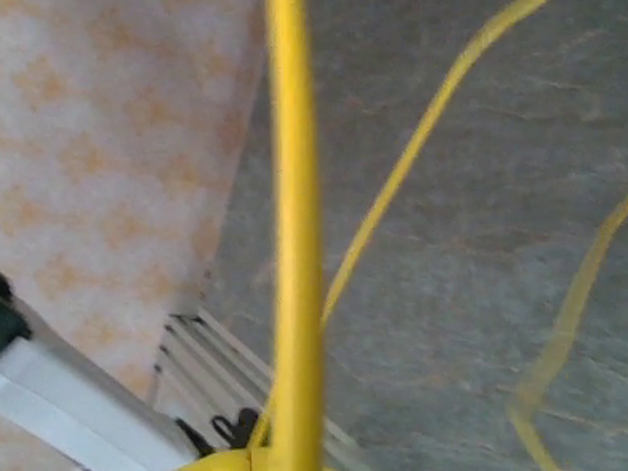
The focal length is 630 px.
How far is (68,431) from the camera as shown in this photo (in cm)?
39.1

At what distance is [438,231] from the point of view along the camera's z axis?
0.486 metres

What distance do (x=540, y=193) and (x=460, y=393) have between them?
0.488 feet

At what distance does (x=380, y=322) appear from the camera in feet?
1.710

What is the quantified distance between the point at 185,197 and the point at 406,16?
0.369 m

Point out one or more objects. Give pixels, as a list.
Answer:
- yellow cables (285, 183)

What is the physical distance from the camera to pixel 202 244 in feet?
2.684

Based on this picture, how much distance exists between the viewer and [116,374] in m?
0.798

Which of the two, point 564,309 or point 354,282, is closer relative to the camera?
point 564,309

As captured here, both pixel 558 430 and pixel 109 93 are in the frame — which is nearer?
pixel 558 430

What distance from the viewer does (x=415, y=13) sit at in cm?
53.0

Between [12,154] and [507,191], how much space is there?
50.2 cm

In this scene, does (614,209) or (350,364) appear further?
(350,364)

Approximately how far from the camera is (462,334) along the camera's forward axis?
45.8cm

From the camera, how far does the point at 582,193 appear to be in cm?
40.3

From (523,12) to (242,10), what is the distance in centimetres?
40.3

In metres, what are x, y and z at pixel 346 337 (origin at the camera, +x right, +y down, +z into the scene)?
(0.028, 0.089, 0.550)

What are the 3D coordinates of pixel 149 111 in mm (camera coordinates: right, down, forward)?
(-194, -146, 724)
